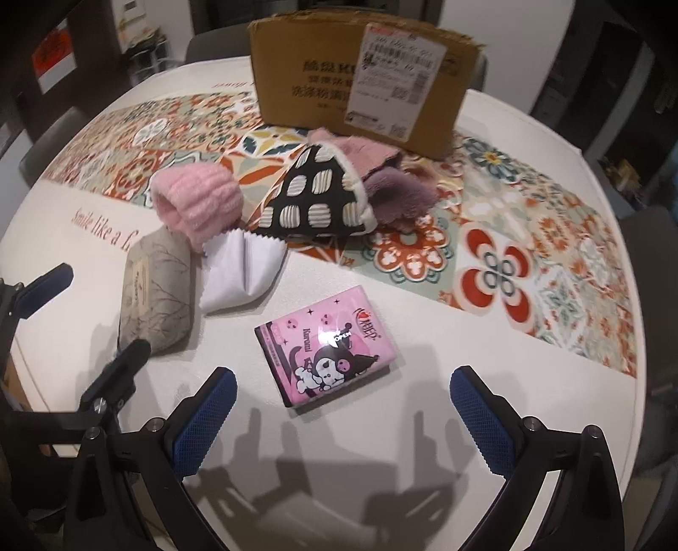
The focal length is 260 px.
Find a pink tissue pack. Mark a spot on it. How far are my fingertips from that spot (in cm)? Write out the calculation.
Where the fingertips would meet: at (345, 364), depth ~ 12.9 cm
Pink tissue pack: at (316, 349), depth ~ 14.2 cm
Forward = object depth - fingertip depth = 14.2 - 12.9 = 1.3 cm
Right of the fingertips ~ -1.6 cm
Down from the fingertips ~ -0.5 cm
Distance = sqrt(forward**2 + right**2 + down**2) = sqrt(1.3**2 + (-1.6)**2 + (-0.5)**2) = 2.1 cm
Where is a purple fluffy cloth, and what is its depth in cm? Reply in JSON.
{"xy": [396, 194], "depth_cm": 17.4}
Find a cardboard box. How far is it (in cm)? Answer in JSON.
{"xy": [293, 75], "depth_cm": 20.4}
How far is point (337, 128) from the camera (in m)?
0.260
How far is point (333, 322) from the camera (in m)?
0.150
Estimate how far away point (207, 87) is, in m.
0.366
